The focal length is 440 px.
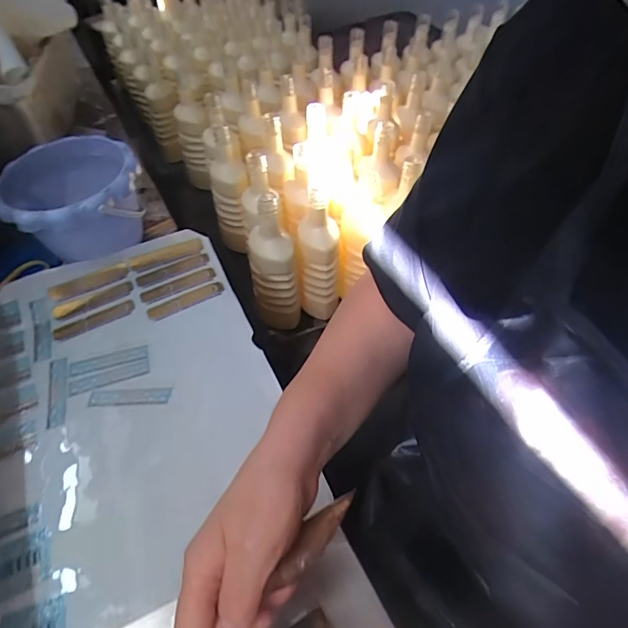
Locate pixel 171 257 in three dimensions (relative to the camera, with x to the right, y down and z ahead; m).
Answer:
(-0.180, -0.071, 0.556)

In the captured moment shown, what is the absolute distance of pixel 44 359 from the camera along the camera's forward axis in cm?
48.1

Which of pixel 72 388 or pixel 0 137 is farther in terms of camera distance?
pixel 0 137

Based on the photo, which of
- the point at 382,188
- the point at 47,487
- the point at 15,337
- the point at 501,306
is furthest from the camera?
the point at 382,188

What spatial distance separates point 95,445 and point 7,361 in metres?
0.162

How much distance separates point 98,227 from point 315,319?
0.434m

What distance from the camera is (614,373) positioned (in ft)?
0.673

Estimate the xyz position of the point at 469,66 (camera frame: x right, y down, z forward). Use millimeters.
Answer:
(365, -580, 1031)

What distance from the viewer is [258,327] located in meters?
0.792

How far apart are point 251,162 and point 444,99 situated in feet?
1.814

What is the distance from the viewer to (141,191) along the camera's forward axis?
2.127 ft

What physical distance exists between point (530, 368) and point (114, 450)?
0.363m

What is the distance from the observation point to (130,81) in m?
1.198

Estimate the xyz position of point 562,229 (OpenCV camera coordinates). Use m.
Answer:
(0.124, -0.042, 0.220)

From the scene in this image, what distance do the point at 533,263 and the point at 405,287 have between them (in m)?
0.132

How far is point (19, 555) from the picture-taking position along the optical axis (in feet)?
1.186

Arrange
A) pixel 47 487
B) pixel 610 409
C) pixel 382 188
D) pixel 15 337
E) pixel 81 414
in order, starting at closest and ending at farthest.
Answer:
pixel 610 409 < pixel 47 487 < pixel 81 414 < pixel 15 337 < pixel 382 188

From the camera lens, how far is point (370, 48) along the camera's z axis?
1.044m

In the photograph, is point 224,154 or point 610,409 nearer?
point 610,409

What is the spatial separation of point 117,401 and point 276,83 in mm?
1017

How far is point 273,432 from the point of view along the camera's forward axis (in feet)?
0.980

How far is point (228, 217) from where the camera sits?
873 mm

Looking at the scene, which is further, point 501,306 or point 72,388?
point 72,388
